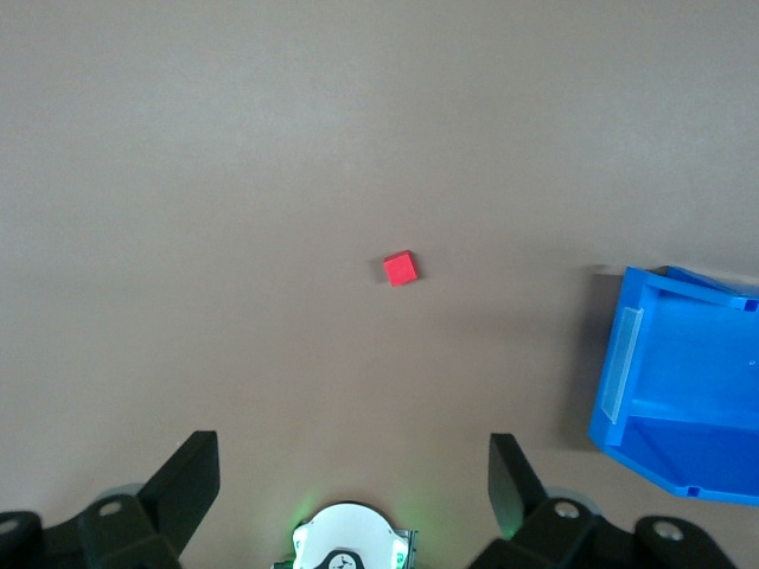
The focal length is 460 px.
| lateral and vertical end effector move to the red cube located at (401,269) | Right by 33 millimeters; up by 50 millimeters. |
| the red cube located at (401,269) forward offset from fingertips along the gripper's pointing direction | 440 millimeters. |
